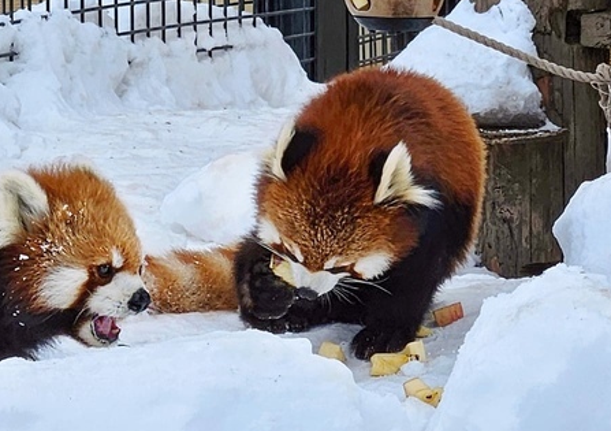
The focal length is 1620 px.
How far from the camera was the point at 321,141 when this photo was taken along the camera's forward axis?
3721 mm

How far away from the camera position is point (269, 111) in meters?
6.90

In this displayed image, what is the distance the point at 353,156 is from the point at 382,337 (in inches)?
17.7

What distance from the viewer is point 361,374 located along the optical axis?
3.67 meters

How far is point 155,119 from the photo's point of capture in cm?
644

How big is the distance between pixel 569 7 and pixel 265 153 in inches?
55.4

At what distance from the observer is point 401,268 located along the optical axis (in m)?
3.73

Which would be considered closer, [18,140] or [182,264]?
[182,264]

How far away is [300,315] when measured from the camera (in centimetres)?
397

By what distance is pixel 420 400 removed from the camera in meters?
3.17

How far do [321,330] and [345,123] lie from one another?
58cm

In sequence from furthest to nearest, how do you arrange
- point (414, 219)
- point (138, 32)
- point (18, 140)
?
point (138, 32) → point (18, 140) → point (414, 219)

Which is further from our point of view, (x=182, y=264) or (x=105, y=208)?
(x=182, y=264)

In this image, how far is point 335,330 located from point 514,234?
1085 millimetres

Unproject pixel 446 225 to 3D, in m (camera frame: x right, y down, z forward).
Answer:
(0.33, 0.02, 3.84)

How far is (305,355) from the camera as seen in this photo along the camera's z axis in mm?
2524

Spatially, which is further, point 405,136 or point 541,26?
point 541,26

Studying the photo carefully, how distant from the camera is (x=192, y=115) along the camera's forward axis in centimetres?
661

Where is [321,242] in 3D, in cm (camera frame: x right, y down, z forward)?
(4, 6, 362)

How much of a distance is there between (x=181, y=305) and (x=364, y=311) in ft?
1.66

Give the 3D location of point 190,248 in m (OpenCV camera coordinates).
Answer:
(-0.32, 0.09, 4.55)

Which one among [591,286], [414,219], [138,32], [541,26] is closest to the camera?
[591,286]

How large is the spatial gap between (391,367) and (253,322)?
42 cm
